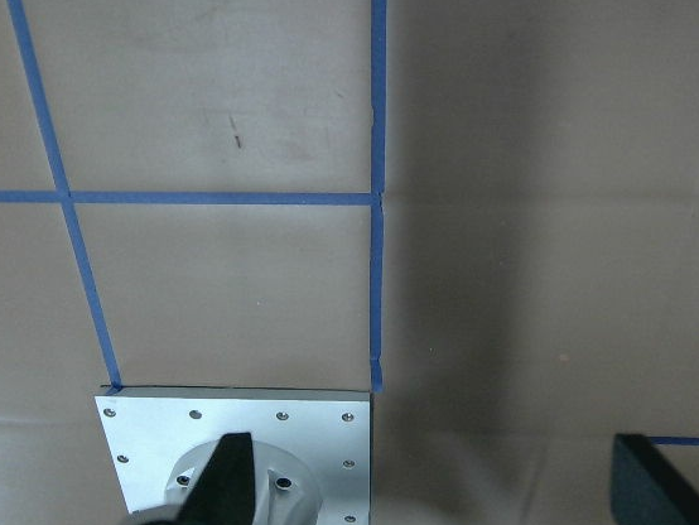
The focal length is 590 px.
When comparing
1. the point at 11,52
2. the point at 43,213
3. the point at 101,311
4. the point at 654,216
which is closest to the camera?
the point at 11,52

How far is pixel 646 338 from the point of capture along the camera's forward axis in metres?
0.49

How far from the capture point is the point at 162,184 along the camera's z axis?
1.468 feet

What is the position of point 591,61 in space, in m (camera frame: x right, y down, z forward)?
(0.161, -0.134, 0.385)

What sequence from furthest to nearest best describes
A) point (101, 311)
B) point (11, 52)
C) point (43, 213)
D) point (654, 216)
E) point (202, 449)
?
point (202, 449), point (101, 311), point (43, 213), point (654, 216), point (11, 52)

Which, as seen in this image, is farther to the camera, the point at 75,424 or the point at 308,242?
the point at 75,424

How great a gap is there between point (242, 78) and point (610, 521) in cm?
54.6

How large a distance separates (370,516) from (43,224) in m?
0.41

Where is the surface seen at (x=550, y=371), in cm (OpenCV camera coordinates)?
(17.6, 9.6, 51.0)

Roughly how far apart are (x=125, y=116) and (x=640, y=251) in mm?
398

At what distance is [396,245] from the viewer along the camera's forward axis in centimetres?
46.1

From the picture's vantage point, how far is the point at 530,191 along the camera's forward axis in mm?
432

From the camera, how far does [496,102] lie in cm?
40.2

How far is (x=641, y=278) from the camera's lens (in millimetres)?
462

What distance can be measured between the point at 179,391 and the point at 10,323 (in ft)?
0.50

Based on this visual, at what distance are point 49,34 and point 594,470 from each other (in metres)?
0.58

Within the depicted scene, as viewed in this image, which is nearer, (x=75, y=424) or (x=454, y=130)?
(x=454, y=130)

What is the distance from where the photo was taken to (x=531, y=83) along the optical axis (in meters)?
0.39

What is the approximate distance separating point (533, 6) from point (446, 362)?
0.955 ft

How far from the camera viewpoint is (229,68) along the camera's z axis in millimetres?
402

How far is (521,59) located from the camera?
1.270 feet

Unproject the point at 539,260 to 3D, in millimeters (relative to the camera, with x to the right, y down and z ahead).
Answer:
(150, -1, 460)

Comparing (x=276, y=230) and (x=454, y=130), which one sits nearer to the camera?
(x=454, y=130)
